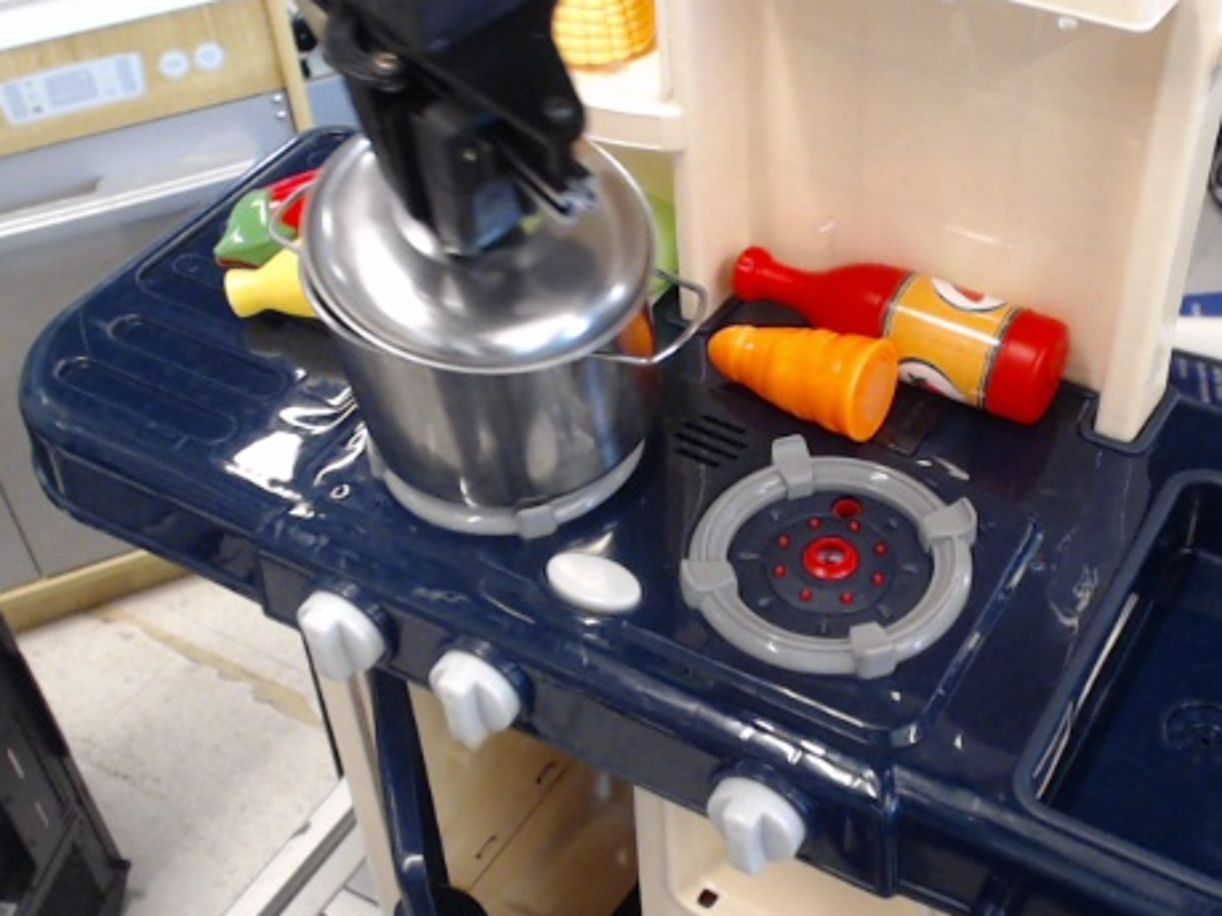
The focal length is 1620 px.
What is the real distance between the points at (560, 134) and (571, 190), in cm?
1.9
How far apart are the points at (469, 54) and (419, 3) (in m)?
0.017
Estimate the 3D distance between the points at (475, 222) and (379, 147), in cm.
3.7
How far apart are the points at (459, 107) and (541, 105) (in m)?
0.028
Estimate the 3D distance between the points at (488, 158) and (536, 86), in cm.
2.8
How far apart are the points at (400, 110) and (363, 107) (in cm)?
1.0
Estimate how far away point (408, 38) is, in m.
0.356
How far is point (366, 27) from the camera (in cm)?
38.0
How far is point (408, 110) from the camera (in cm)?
40.3
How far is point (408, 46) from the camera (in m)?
0.357
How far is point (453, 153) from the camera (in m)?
0.369
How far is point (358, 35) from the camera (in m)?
0.379
